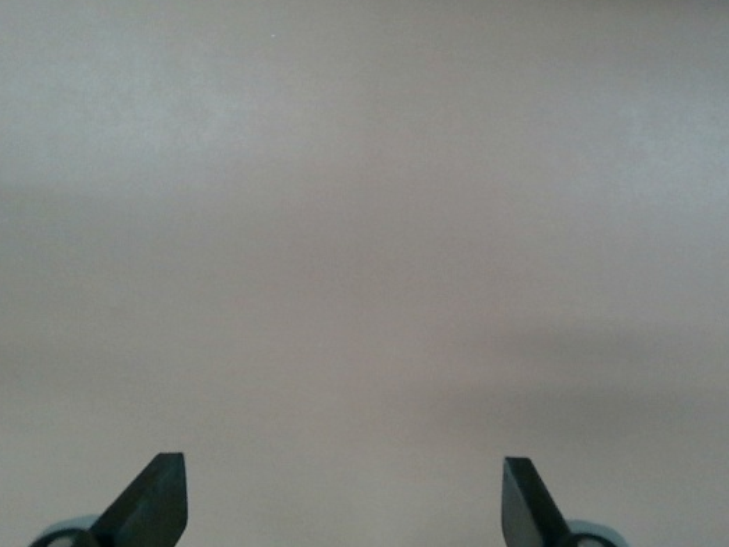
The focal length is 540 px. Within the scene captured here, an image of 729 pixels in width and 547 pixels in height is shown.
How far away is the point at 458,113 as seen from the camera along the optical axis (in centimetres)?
59.1

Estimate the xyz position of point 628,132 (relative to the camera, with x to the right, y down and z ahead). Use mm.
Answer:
(296, -158, 591)

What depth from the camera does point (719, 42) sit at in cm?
57.3

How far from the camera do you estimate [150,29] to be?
23.00 inches

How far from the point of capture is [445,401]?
64.4cm

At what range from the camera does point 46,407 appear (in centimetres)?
65.4

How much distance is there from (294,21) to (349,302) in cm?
31.5

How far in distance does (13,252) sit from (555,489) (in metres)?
0.704

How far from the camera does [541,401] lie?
642 millimetres

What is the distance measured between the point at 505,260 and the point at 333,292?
0.664 ft

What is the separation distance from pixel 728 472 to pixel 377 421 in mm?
445

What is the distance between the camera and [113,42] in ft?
1.926

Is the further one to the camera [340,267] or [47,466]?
[47,466]

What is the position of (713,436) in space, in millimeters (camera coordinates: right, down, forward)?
(431, 201, 645)

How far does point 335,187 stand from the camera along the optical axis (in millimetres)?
607

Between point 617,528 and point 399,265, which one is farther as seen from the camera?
point 617,528

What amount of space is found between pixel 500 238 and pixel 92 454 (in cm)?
55.3

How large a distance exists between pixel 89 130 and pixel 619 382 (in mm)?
678

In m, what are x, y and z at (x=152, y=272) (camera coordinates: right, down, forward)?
(-0.243, -0.002, 0.626)

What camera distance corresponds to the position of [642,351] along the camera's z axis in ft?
2.067

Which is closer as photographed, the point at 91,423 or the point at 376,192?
the point at 376,192
